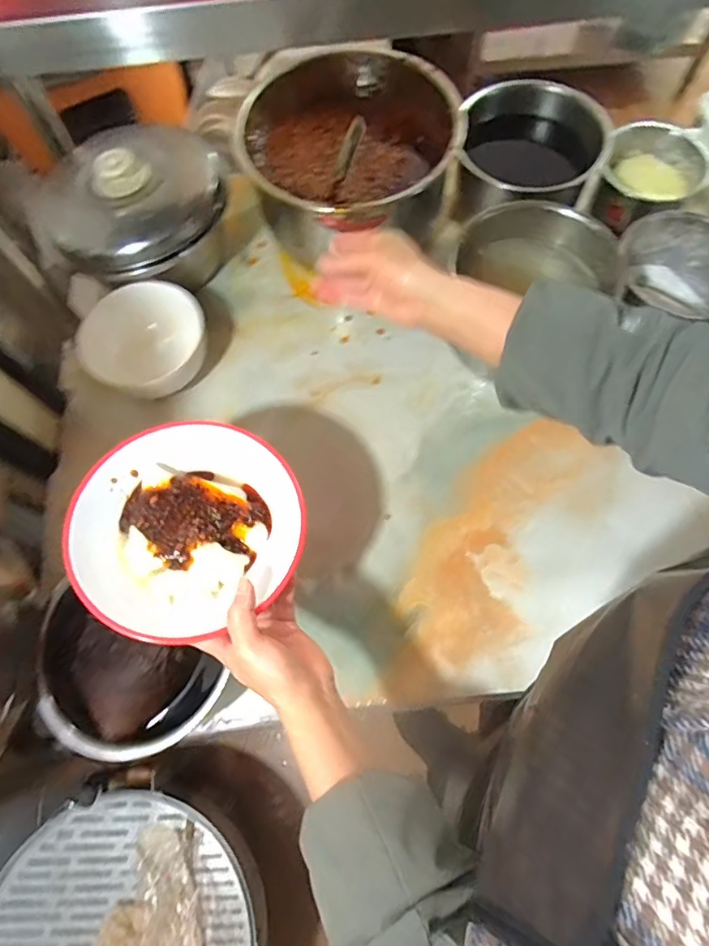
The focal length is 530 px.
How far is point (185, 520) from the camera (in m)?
0.45
